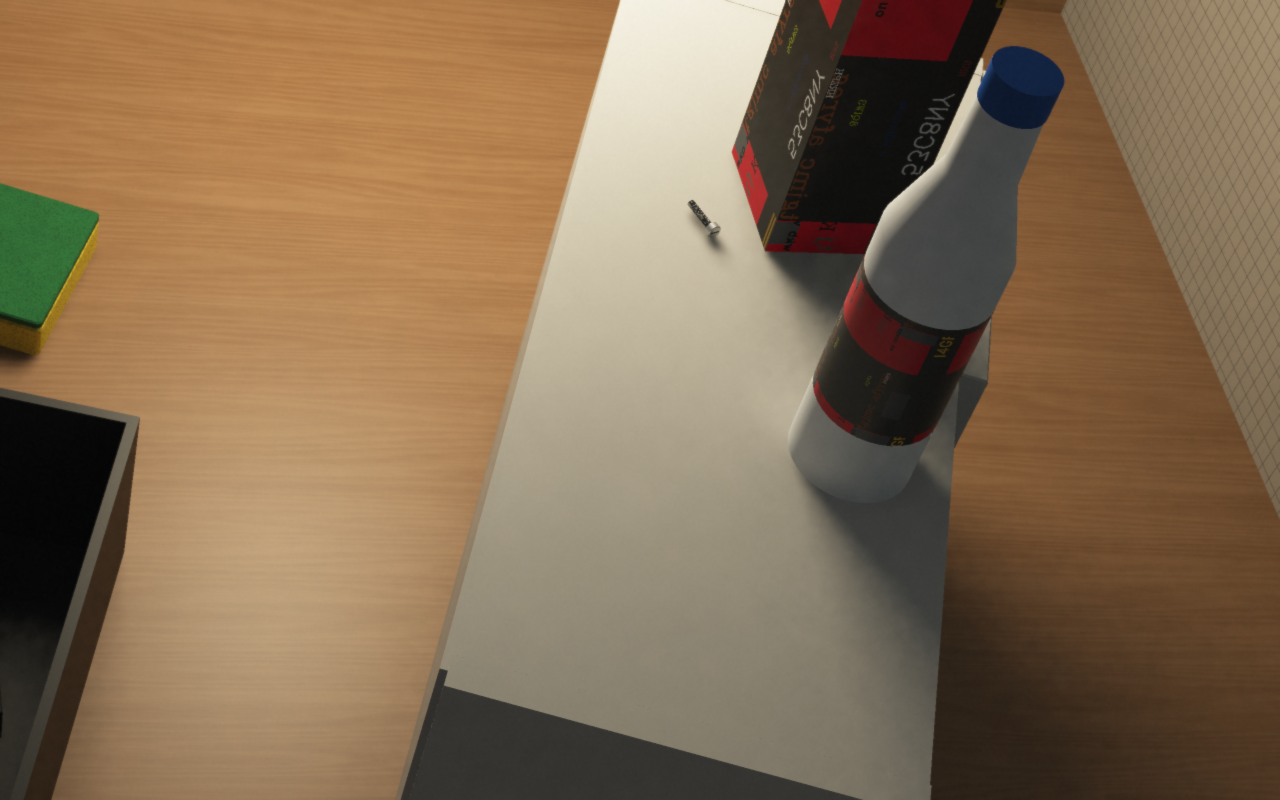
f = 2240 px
est. distance the bottle @ x=924, y=293 to the bolt @ x=709, y=225 = 8.3 inches
Euclidean point x=841, y=159–point x=606, y=229 = 4.7 inches
sensor-to-bottle @ x=924, y=293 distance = 36.5 inches
distance camera to point x=83, y=442 = 48.7 inches
point x=48, y=637 / point x=854, y=164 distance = 20.8 inches
